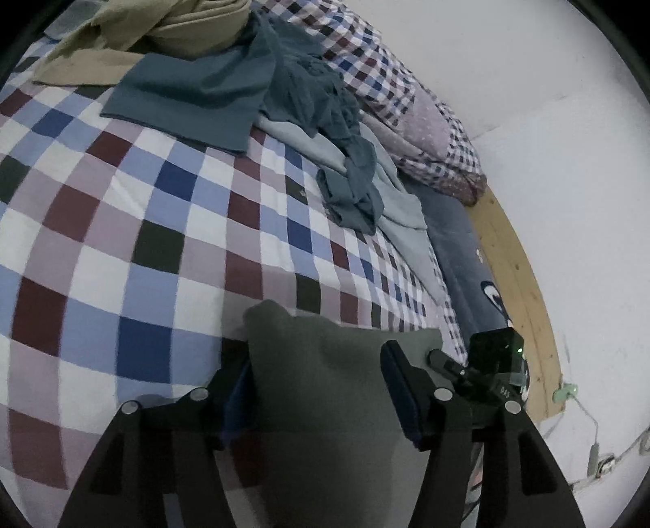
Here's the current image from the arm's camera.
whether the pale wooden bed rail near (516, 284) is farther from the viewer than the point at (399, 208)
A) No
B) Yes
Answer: B
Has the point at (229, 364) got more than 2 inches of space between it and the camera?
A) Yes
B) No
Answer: A
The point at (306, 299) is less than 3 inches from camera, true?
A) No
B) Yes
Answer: A
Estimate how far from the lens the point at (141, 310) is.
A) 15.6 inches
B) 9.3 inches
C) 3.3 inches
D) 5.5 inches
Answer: C
